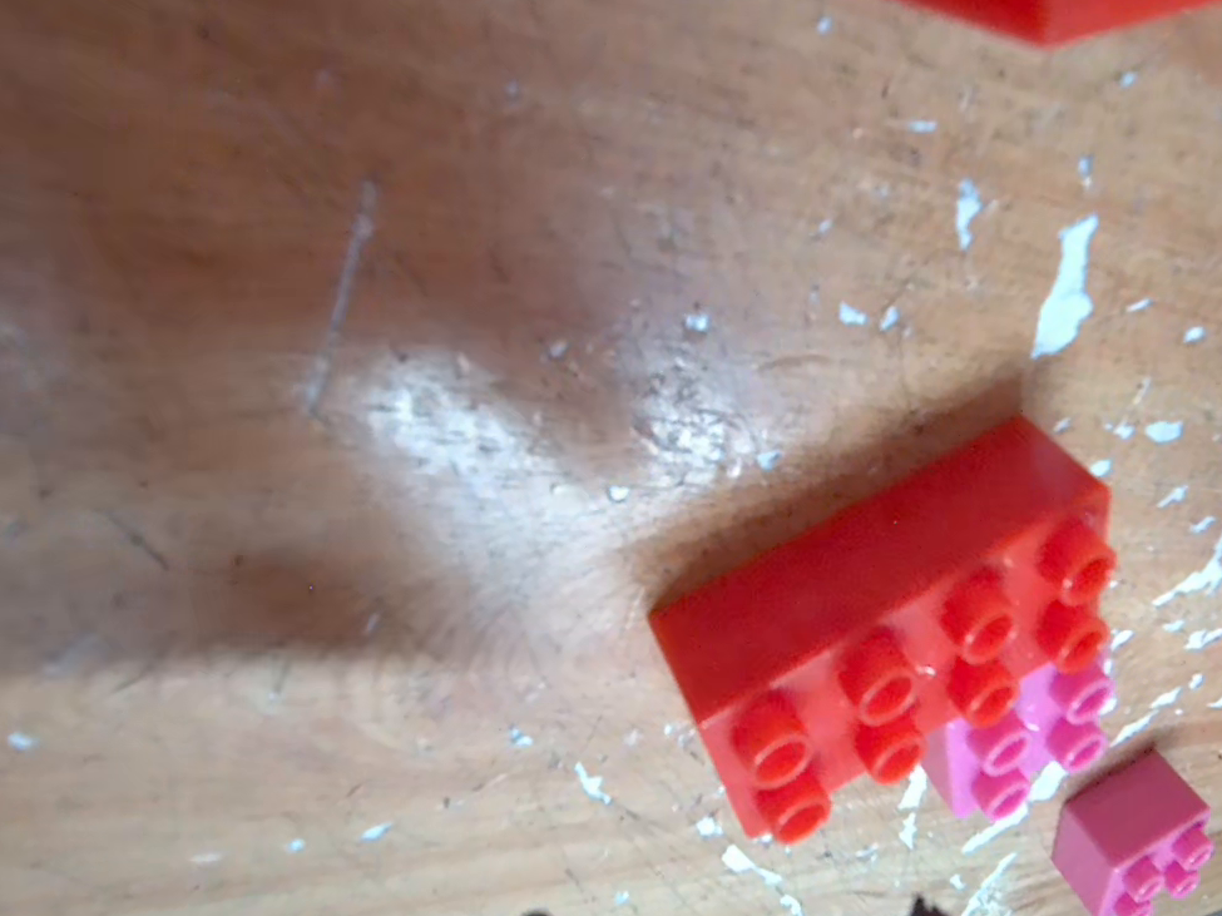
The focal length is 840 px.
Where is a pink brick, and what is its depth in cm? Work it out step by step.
Position in the image: (1131, 847)
Endpoints: (1070, 885), (1201, 798)
Apparent size = √((1201 − 1070)² + (885 − 798)²) = 157 px
Real size ≈ 4.0 cm
Depth = focal length × real size / apparent size = 840 × 4.0 / 157 = 21.4 cm
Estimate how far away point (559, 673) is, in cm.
11.5
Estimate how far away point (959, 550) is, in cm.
11.0
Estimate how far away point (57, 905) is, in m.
0.100
